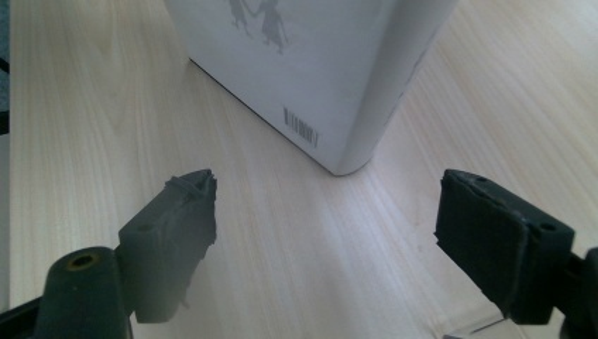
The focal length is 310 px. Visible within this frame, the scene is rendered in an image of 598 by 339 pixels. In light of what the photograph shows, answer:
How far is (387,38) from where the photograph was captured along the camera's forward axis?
10.1cm

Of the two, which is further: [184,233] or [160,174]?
[160,174]

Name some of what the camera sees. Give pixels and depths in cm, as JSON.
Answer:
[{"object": "book", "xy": [310, 64], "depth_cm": 13.4}]

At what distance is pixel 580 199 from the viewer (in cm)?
20.0

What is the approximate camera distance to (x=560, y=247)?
0.061 m

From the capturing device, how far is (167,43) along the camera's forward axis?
0.807ft

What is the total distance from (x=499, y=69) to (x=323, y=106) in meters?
0.178

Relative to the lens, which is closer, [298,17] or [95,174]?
[298,17]

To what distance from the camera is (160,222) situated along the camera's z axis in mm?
66

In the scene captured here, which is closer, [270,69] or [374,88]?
[374,88]

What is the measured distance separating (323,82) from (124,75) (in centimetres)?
17.6

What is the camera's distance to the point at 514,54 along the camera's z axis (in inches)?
9.68

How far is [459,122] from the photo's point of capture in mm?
221

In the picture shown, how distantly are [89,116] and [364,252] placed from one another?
21.2cm

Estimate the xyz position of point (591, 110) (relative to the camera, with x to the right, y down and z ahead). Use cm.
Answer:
(21.8, -4.3, 22.6)

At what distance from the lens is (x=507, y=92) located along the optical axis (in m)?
0.231

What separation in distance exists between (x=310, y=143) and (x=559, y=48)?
0.752 feet

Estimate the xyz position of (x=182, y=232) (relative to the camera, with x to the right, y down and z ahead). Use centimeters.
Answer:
(-2.8, 1.5, 7.3)
